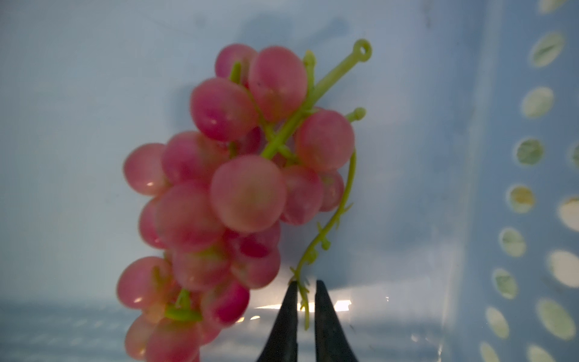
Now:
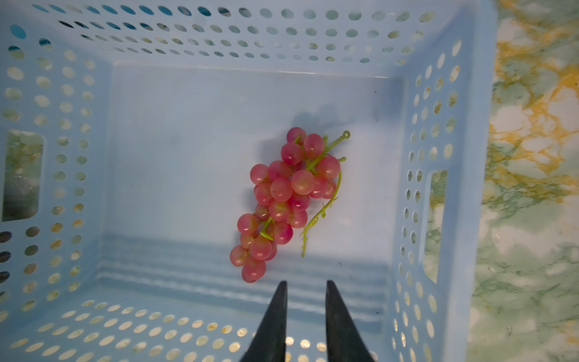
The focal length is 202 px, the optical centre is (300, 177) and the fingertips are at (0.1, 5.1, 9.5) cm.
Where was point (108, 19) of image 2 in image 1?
out of view
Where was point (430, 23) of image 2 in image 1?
out of view
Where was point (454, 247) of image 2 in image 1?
out of view
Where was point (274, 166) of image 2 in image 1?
[180, 149]
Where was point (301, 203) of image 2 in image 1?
[257, 240]
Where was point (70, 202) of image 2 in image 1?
out of view
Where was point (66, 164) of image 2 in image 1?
out of view
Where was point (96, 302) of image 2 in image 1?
out of view
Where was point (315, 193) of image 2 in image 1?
[296, 211]
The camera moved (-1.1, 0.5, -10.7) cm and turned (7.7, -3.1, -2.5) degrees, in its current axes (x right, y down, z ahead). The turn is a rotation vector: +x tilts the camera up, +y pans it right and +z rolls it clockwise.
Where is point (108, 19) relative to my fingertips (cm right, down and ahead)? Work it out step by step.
In image 1: out of view, so can't triangulate
Depth by eye ≈ 16.1 cm
Right of the camera ≈ -15.4 cm
Down from the camera ≈ -11.7 cm
From the fingertips = (right, down, depth) − fingertips = (-15.4, -11.7, 16.1) − (0.1, 5.1, 9.5) = (-15.5, -16.8, 6.6) cm
Is that point where the fingertips would close? no
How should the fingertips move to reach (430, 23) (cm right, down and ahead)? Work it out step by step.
In image 1: out of view, so can't triangulate
Depth by eye ≈ 13.2 cm
Right of the camera ≈ 8.5 cm
Down from the camera ≈ -9.4 cm
From the fingertips = (right, down, depth) − fingertips = (8.5, -9.4, 13.2) − (0.1, 5.1, 9.5) = (8.4, -14.5, 3.7) cm
Is that point where the fingertips would close? no
